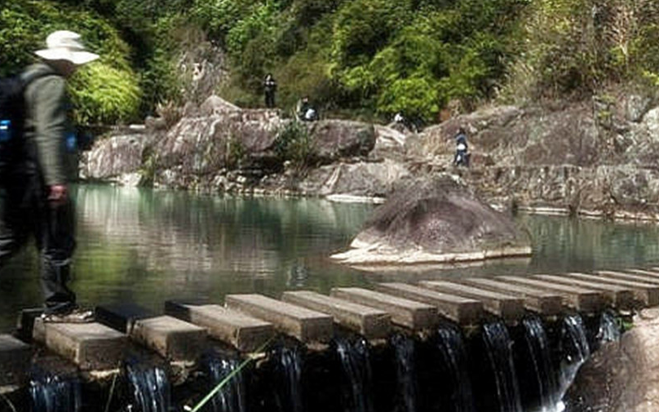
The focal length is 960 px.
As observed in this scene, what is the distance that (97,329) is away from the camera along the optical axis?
5.17 metres

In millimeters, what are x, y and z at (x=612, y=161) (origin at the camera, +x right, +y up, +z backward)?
(6580, 1053, -22184)

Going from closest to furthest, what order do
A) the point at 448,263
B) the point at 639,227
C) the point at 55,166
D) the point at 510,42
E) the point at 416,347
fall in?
1. the point at 55,166
2. the point at 416,347
3. the point at 448,263
4. the point at 639,227
5. the point at 510,42

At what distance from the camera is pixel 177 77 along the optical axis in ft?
138

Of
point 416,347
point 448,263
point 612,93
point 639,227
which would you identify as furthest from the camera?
point 612,93

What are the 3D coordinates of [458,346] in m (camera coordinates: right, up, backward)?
(0.87, -0.94, -6.52)

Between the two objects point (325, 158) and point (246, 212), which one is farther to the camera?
point (325, 158)

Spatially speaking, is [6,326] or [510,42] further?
[510,42]

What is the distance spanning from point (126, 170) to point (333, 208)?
11.4m

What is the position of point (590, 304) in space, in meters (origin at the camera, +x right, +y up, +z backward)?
(2.02, -0.76, -7.46)

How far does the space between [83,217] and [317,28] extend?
97.8 ft

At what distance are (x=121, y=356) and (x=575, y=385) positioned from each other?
10.3ft

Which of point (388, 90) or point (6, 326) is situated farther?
point (388, 90)

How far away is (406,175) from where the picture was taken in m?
24.5

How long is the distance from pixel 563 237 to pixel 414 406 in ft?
31.7

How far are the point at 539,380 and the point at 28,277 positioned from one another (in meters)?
4.82

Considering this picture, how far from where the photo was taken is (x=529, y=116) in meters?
25.2

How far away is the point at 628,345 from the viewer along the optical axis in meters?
6.16

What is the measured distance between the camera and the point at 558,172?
71.1ft

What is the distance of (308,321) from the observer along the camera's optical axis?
5.80 m

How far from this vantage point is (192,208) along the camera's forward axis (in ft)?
65.5

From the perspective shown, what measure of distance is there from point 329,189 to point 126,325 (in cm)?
1988

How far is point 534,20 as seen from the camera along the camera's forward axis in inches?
1077
